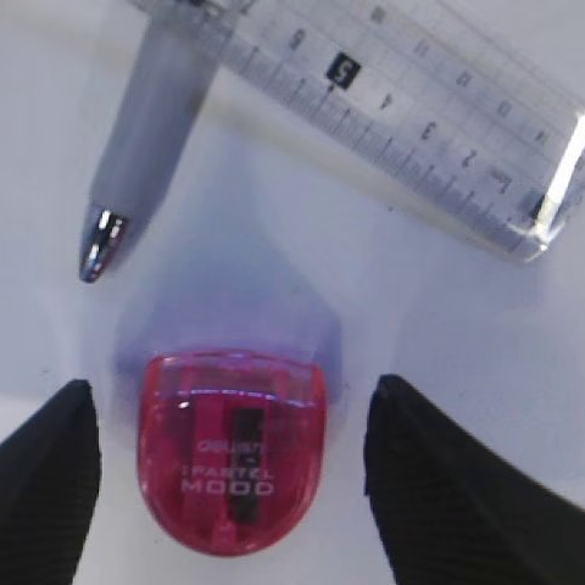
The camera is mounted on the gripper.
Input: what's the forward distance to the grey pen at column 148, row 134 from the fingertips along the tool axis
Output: ~10 mm
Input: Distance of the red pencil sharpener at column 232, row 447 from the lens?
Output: ~115 mm
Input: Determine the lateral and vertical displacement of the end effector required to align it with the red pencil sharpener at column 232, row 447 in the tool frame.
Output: 1 mm to the right and 6 mm down
